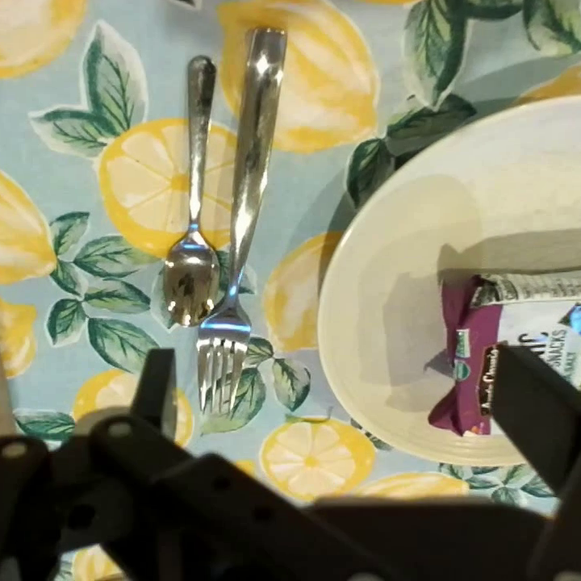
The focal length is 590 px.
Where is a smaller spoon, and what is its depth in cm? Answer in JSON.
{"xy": [193, 263], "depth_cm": 30.3}
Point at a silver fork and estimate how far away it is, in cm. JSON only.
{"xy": [225, 329], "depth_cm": 32.8}
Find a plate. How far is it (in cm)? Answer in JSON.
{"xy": [580, 182], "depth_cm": 28.0}
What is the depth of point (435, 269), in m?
0.307
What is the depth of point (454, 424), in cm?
30.6
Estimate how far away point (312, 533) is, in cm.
7.9
